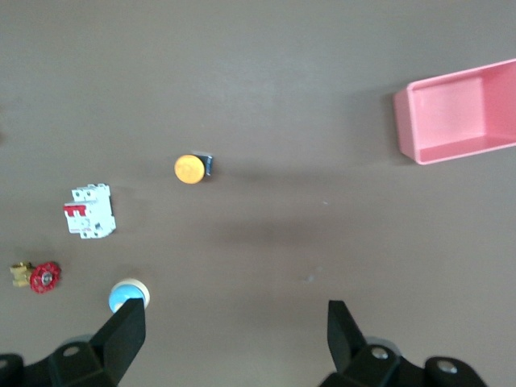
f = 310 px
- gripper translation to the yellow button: Left: 82 millimeters, up: 64 millimeters, forward: 268 millimeters.
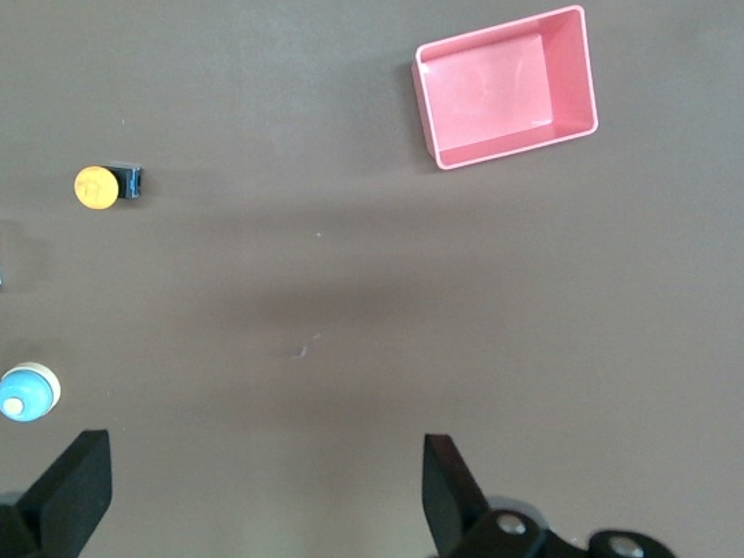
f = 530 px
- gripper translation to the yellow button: Left: 174 millimeters, up: 81 millimeters, forward: 326 millimeters.
